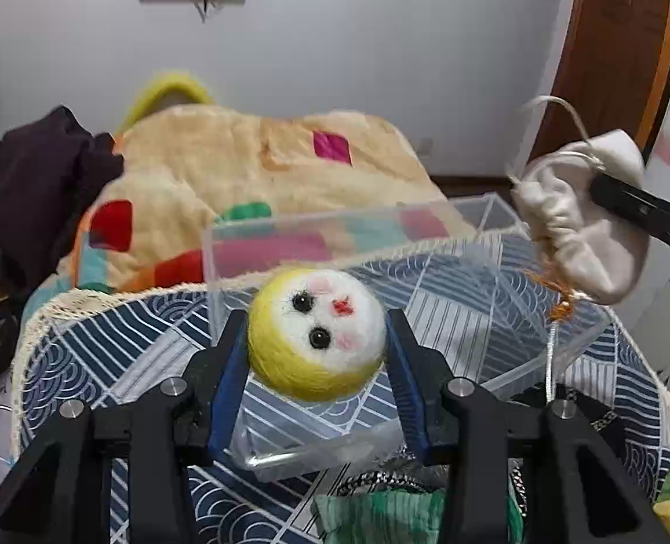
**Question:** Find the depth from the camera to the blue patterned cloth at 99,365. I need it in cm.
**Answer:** 21.2 cm.

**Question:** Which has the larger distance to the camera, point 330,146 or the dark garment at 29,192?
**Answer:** Point 330,146.

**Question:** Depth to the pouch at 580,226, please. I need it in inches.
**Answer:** 6.5 in.

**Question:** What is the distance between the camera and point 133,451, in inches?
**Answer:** 2.2 in.

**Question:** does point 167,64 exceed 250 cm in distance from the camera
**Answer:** Nope.

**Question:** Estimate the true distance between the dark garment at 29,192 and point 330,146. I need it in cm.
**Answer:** 57.4 cm.

